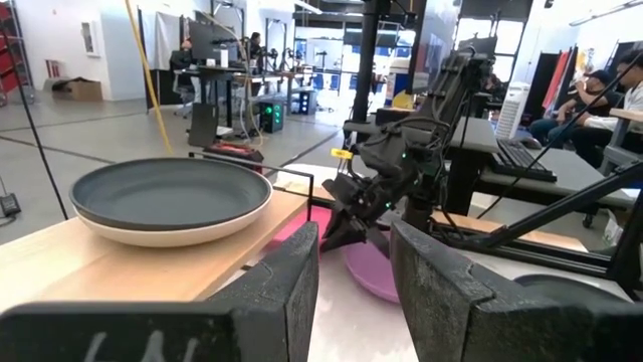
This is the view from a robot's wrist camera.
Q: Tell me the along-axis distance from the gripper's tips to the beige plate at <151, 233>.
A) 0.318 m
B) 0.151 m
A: B
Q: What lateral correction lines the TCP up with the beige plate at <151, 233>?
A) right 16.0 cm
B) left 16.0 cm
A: B
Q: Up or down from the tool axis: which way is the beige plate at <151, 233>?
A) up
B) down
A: B
